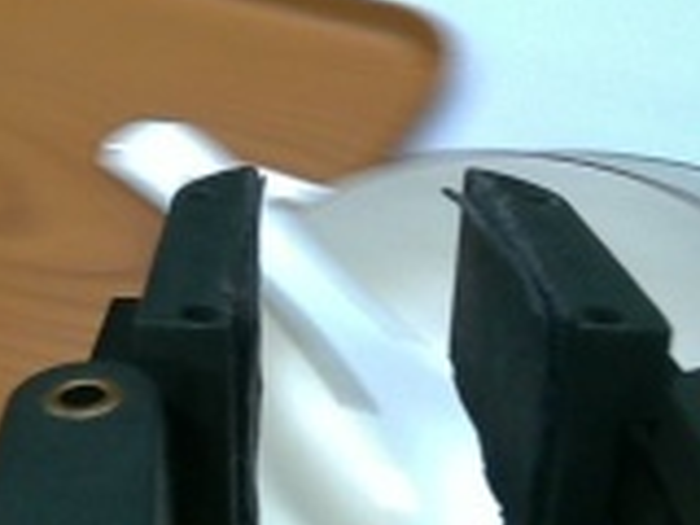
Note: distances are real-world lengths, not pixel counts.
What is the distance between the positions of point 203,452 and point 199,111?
264 millimetres

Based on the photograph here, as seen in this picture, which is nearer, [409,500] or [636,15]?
[409,500]

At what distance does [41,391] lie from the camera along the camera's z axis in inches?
2.74

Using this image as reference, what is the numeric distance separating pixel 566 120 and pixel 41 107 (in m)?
0.184

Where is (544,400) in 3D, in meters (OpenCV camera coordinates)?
(0.016, 0.011, 0.079)

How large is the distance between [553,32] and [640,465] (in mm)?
304

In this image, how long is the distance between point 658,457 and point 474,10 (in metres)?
0.317

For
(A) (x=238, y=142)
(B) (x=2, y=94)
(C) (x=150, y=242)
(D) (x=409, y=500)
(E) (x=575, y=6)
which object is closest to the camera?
(D) (x=409, y=500)

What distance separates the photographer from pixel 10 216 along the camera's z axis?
0.968ft

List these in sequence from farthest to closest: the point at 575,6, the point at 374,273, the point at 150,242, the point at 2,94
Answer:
1. the point at 575,6
2. the point at 2,94
3. the point at 150,242
4. the point at 374,273

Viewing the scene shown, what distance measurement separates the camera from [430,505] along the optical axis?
181 millimetres

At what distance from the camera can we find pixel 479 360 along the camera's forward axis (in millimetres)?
95

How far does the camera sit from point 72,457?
0.063 m

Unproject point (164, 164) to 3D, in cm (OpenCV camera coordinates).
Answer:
(-3.6, -1.9, 18.2)

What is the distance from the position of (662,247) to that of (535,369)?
121 mm

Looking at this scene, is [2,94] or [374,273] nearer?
[374,273]

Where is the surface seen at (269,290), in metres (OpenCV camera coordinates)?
(-0.016, 0.005, 0.180)

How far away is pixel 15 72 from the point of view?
350mm

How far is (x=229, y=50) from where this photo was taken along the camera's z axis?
353 millimetres

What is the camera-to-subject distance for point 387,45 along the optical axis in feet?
1.150

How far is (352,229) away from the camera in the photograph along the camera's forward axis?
0.652ft

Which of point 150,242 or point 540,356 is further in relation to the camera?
point 150,242

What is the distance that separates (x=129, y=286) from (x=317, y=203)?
9.9 cm
